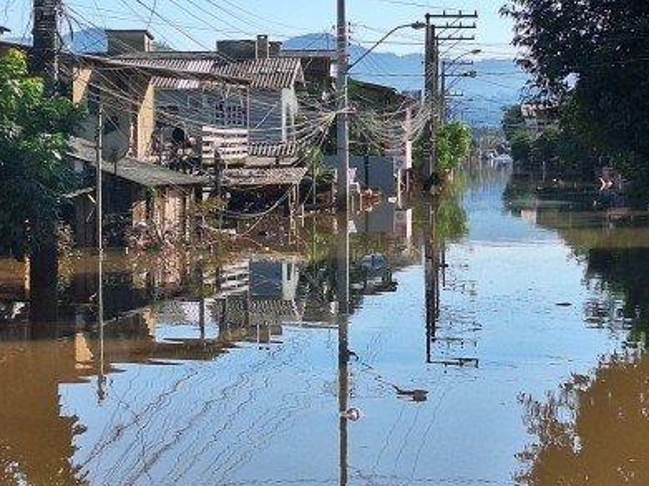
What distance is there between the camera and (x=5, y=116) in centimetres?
1857

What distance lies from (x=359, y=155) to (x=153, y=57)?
1376cm

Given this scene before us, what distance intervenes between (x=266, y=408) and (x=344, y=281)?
1200 cm

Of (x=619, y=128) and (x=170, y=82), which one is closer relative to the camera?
(x=619, y=128)

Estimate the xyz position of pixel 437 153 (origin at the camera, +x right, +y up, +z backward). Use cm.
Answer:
(648, 515, -7217)

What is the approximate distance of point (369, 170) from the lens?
6151cm

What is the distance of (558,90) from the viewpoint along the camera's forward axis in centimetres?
2828

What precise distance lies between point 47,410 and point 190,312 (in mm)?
7668

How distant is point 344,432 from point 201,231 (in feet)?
78.6

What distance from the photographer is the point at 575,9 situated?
87.3 feet

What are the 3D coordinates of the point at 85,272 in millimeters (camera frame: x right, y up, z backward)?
(-4826, -600, -25464)

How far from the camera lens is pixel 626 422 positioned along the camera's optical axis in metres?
12.2

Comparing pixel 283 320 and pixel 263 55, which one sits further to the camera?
pixel 263 55

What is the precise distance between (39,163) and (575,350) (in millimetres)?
8266

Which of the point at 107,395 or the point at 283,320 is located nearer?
the point at 107,395

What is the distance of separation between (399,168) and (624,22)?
39027 millimetres

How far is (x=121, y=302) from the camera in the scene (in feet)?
68.2

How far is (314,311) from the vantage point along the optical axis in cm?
2063

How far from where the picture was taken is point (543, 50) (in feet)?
88.8

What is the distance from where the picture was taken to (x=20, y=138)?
18859mm

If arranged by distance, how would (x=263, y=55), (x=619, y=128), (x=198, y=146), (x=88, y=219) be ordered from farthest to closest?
(x=263, y=55)
(x=198, y=146)
(x=88, y=219)
(x=619, y=128)

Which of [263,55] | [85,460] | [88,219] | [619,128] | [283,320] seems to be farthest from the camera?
[263,55]

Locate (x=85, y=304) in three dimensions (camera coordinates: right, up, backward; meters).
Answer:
(-3.88, -0.99, -20.49)
